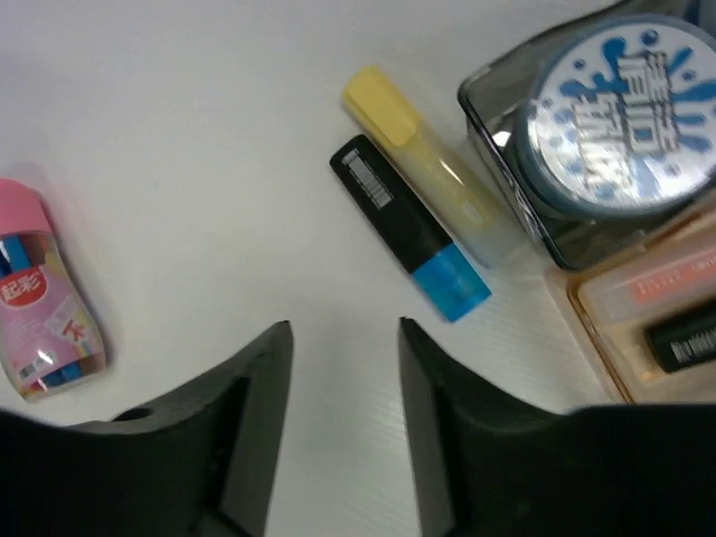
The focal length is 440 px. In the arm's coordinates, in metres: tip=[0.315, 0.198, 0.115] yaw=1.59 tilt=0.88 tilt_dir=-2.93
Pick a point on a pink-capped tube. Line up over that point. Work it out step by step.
Pink-capped tube: at (52, 320)
Going straight down, the gripper lands at: (388, 305)
Offset right in the image ≈ -0.180 m
Offset up in the image ≈ -0.007 m
Image right, in the arm's axes = (cos(yaw), sin(yaw)) = (cos(1.59), sin(1.59)) = (-0.019, 1.000)
Image up, in the arm's axes = (-sin(yaw), cos(yaw)) = (-1.000, -0.019)
Move = offset right × image right + offset up × image up = -0.180 × (-0.019, 1.000) + (-0.007) × (-1.000, -0.019) = (0.010, -0.180) m
New position = tip + move = (0.315, 0.198) + (0.010, -0.180) = (0.325, 0.018) m
Distance to move = √(0.010² + (-0.180)²) = 0.180 m
Lined up to begin with (within 0.02 m)? 0.180 ≥ 0.02, so no
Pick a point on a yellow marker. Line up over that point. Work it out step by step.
Yellow marker: at (430, 169)
Going straight down, the gripper lands at: (388, 305)
Offset right in the image ≈ 0.024 m
Offset up in the image ≈ 0.067 m
Image right, in the arm's axes = (cos(yaw), sin(yaw)) = (cos(1.59), sin(1.59)) = (-0.019, 1.000)
Image up, in the arm's axes = (-sin(yaw), cos(yaw)) = (-1.000, -0.019)
Move = offset right × image right + offset up × image up = 0.024 × (-0.019, 1.000) + 0.067 × (-1.000, -0.019) = (-0.067, 0.023) m
New position = tip + move = (0.315, 0.198) + (-0.067, 0.023) = (0.248, 0.221) m
Distance to move = √((-0.067)² + 0.023²) = 0.071 m
Lined up to begin with (within 0.02 m)? 0.071 ≥ 0.02, so no
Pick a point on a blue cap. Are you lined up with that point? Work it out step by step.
Blue cap: at (451, 283)
Going straight down, the gripper lands at: (388, 305)
Offset right in the image ≈ 0.033 m
Offset up in the image ≈ 0.011 m
Image right, in the arm's axes = (cos(yaw), sin(yaw)) = (cos(1.59), sin(1.59)) = (-0.019, 1.000)
Image up, in the arm's axes = (-sin(yaw), cos(yaw)) = (-1.000, -0.019)
Move = offset right × image right + offset up × image up = 0.033 × (-0.019, 1.000) + 0.011 × (-1.000, -0.019) = (-0.012, 0.033) m
New position = tip + move = (0.315, 0.198) + (-0.012, 0.033) = (0.303, 0.231) m
Distance to move = √((-0.012)² + 0.033²) = 0.035 m
Lined up (within 0.02 m)? 0.035 ≥ 0.02, so no
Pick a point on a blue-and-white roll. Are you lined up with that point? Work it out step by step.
Blue-and-white roll: at (622, 112)
Going straight down, the gripper lands at: (388, 305)
Offset right in the image ≈ 0.090 m
Offset up in the image ≈ 0.069 m
Image right, in the arm's axes = (cos(yaw), sin(yaw)) = (cos(1.59), sin(1.59)) = (-0.019, 1.000)
Image up, in the arm's axes = (-sin(yaw), cos(yaw)) = (-1.000, -0.019)
Move = offset right × image right + offset up × image up = 0.090 × (-0.019, 1.000) + 0.069 × (-1.000, -0.019) = (-0.071, 0.089) m
New position = tip + move = (0.315, 0.198) + (-0.071, 0.089) = (0.244, 0.287) m
Distance to move = √((-0.071)² + 0.089²) = 0.114 m
Lined up (within 0.02 m)? 0.114 ≥ 0.02, so no
